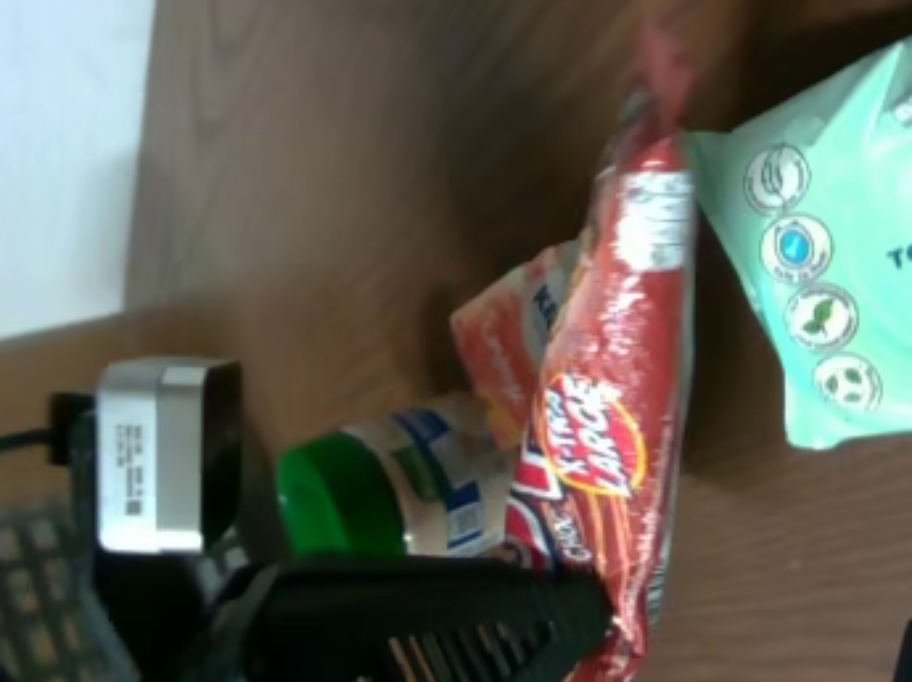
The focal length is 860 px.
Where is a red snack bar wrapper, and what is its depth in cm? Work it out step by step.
Location: (590, 514)
Edges: (533, 398), (683, 418)
Apparent size = √((683 − 533)² + (418 − 398)²) = 151 px
Physical size ≈ 3.1 cm
Depth = focal length × physical size ÷ apparent size = 860 × 3.1 ÷ 151 = 17.7 cm
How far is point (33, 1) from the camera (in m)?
0.536
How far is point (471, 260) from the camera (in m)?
0.331
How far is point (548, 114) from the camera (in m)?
0.270
